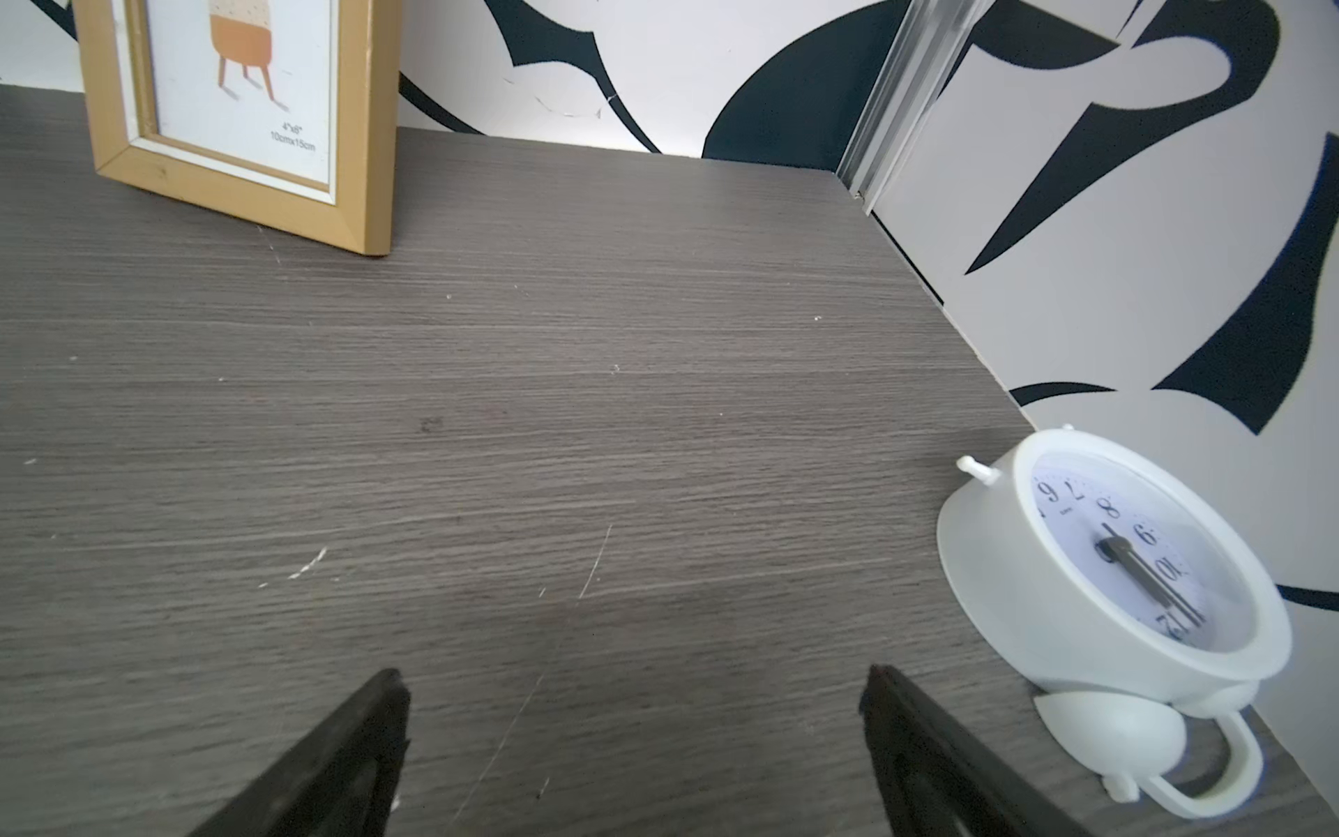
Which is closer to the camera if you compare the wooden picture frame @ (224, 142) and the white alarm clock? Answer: The white alarm clock
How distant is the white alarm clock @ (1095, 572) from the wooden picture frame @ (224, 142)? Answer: Roughly 403 millimeters
